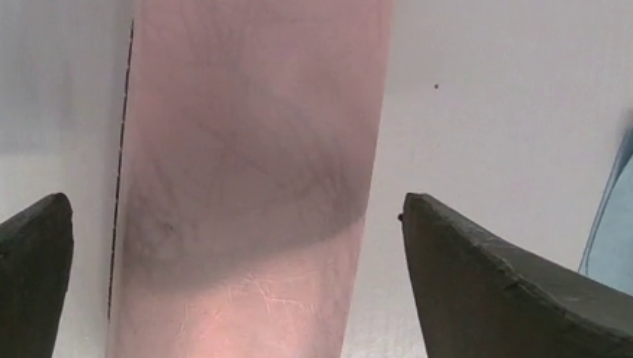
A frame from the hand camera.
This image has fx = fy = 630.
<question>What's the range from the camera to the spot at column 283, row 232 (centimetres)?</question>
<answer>Its depth is about 14.9 cm.</answer>
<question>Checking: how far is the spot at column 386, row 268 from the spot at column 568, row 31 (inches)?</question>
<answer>Around 3.5 in, point to point.</answer>
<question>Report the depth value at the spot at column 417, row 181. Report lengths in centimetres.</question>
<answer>That's 19.7 cm.</answer>
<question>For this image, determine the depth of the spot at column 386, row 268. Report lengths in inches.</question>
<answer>Depth: 7.8 in.</answer>
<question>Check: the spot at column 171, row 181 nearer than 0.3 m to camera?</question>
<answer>Yep</answer>
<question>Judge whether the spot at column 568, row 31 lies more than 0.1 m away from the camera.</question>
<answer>Yep</answer>
